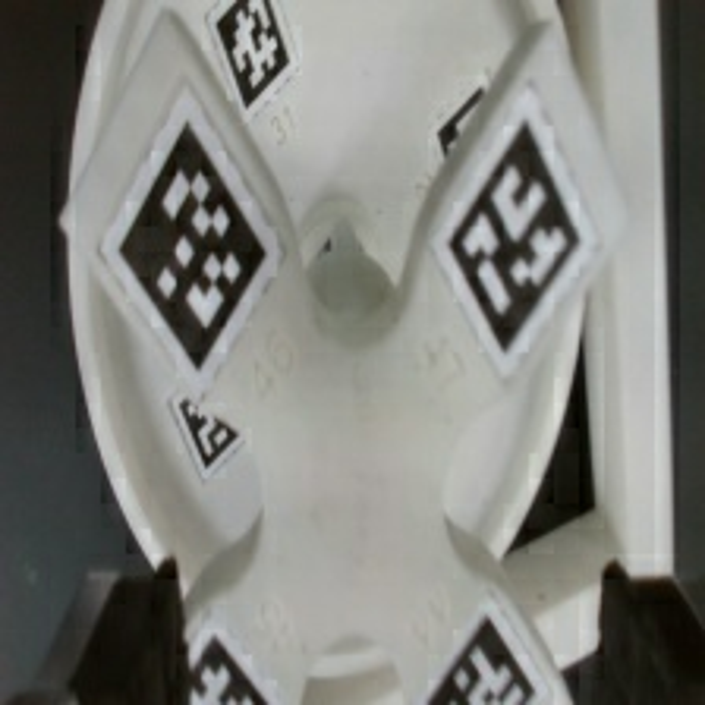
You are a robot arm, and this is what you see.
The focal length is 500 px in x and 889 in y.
The camera is separated from the surface at (643, 196) by 18.6 cm.
The distance from the camera to the surface at (155, 394) is 20.9 cm.
The surface at (659, 546) is more remote from the camera than the surface at (105, 130) by 12.5 cm.
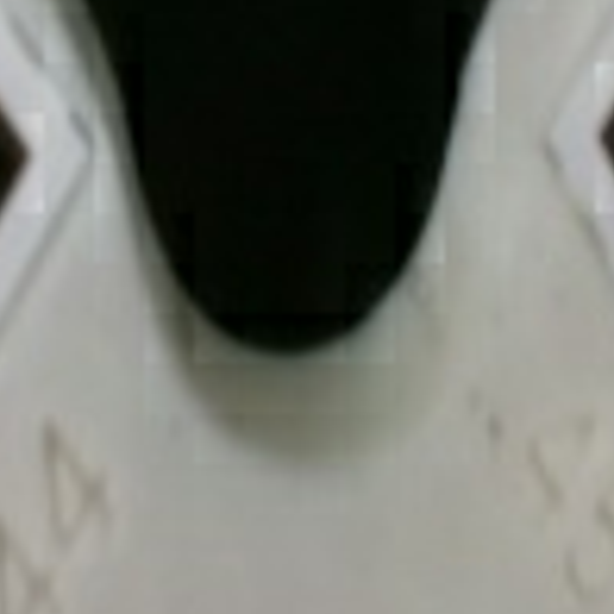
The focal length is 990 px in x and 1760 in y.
The camera is separated from the surface at (316, 573) by 6.8 cm.
The distance from the camera to the surface at (90, 128) is 6.1 cm.
The surface at (353, 134) is more remote from the camera than the surface at (366, 498) by 3.7 cm.
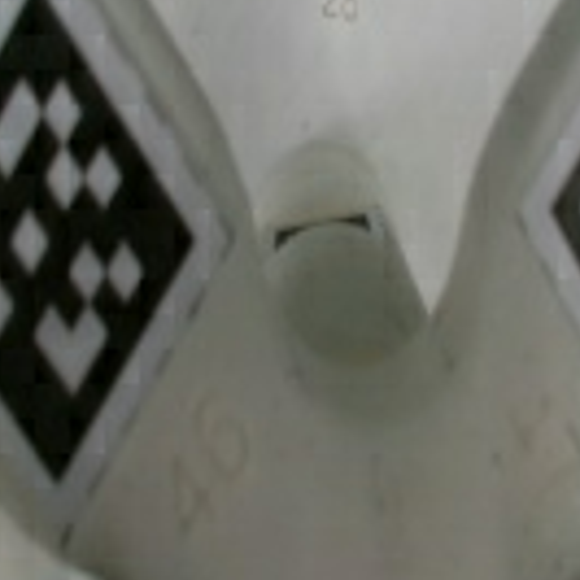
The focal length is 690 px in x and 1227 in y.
The camera is separated from the surface at (294, 28) by 17.6 cm.
The distance from the camera to the surface at (259, 329) is 6.6 cm.
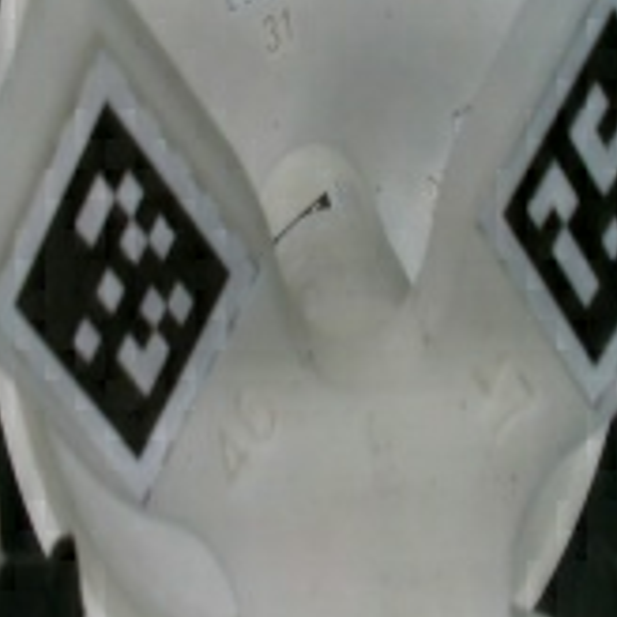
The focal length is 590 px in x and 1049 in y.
The camera is separated from the surface at (107, 509) by 20.4 cm.
The distance from the camera to the surface at (99, 137) is 7.4 cm.
